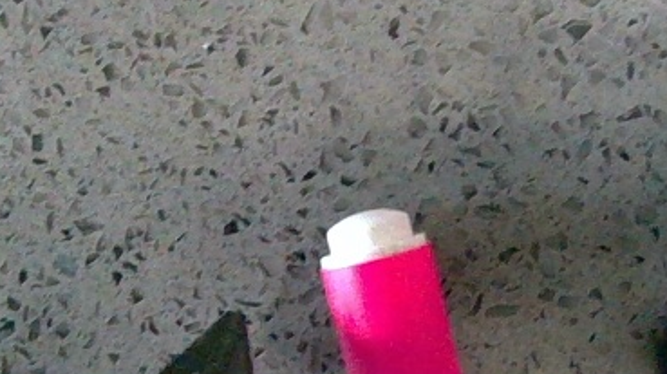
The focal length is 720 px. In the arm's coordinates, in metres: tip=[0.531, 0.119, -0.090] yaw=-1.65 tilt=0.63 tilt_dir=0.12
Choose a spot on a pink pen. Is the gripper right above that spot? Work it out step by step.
Pink pen: pixel (378, 270)
Spot straight below the gripper: (442, 336)
Gap right in the image ≈ -0.007 m
Gap up in the image ≈ 0.009 m
Image right, in the arm's axes = (cos(yaw), sin(yaw)) = (cos(-1.65), sin(-1.65)) = (-0.079, -0.997)
Image up, in the arm's axes = (-sin(yaw), cos(yaw)) = (0.997, -0.079)
Move = gap right × image right + gap up × image up = -0.007 × (-0.079, -0.997) + 0.009 × (0.997, -0.079) = (0.010, 0.006) m
New position = tip + move = (0.531, 0.119) + (0.010, 0.006) = (0.541, 0.125) m
Length of the move = √(0.010² + 0.006²) = 0.012 m
Lined up (within 0.02 m)? 0.012 < 0.02, so yes
